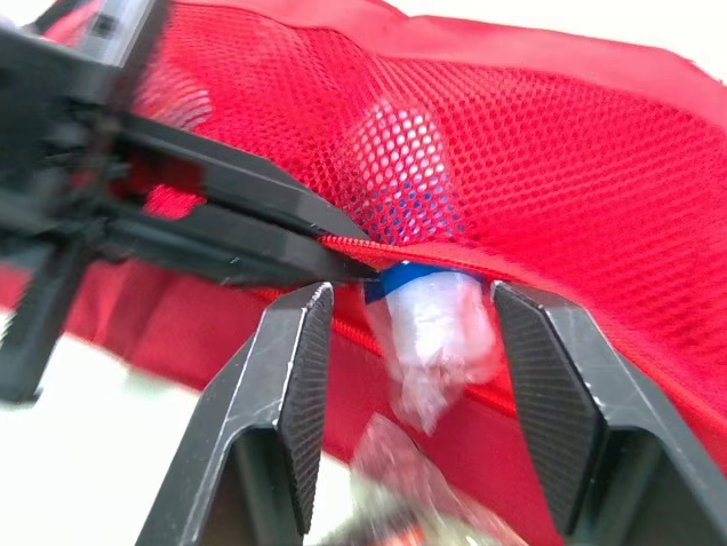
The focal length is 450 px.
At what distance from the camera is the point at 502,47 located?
158mm

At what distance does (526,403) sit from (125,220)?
0.093 metres

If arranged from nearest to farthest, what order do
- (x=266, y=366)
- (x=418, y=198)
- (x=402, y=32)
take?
(x=266, y=366) → (x=418, y=198) → (x=402, y=32)

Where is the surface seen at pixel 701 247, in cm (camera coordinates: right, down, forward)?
(9.6, -0.7, 12.5)

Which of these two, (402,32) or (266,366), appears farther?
(402,32)

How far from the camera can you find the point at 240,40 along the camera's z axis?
16.9 cm

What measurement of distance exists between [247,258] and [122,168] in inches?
1.37

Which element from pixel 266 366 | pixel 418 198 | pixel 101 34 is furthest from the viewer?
pixel 418 198

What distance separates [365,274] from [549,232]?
56 mm

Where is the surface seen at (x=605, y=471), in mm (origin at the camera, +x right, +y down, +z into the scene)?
(33, 27, 60)

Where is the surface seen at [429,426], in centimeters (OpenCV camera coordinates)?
(1.7, 3.9, 11.4)

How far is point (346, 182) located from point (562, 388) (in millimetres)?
93

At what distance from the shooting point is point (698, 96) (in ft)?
0.470

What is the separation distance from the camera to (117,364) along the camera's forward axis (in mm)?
147

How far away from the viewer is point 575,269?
0.128 m

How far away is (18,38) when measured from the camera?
7.8cm

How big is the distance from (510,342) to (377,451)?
48mm

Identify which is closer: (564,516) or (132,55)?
(564,516)

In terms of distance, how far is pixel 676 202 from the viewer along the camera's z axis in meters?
0.130

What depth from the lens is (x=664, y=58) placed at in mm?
155

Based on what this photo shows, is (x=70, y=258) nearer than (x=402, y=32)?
Yes

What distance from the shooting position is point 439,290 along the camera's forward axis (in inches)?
4.42

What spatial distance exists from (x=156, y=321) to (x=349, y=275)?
0.238 ft
